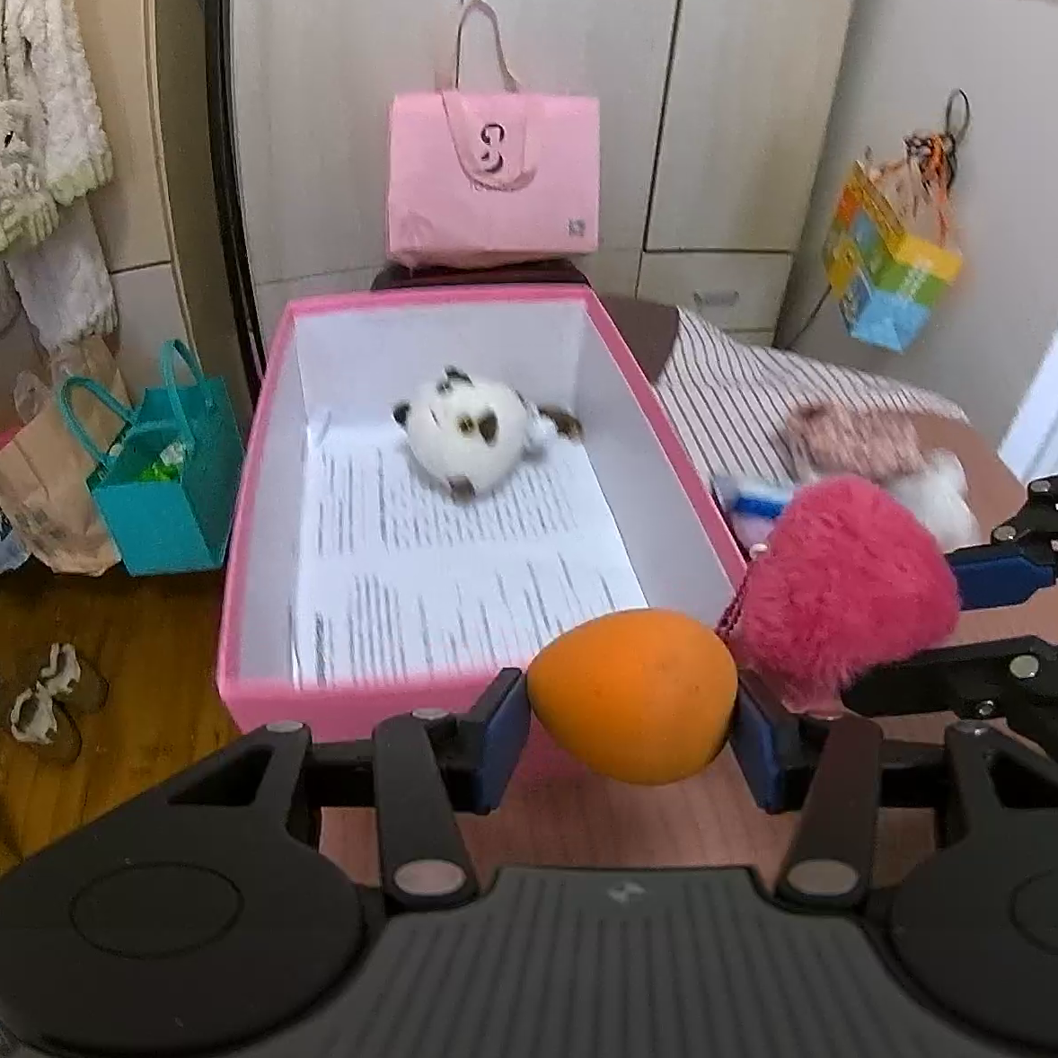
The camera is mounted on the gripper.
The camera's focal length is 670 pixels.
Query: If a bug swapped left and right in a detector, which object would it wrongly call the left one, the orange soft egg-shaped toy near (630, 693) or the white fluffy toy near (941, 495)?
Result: the white fluffy toy
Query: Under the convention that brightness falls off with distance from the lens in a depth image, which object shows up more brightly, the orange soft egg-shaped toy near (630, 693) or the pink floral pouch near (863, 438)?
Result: the orange soft egg-shaped toy
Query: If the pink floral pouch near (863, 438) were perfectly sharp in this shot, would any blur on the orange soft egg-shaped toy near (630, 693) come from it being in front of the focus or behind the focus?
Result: in front of the focus
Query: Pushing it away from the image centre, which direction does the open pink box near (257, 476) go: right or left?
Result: left
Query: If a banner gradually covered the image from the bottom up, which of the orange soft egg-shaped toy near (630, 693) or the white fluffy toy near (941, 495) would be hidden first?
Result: the orange soft egg-shaped toy
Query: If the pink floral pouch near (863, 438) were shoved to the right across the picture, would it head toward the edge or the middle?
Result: the edge
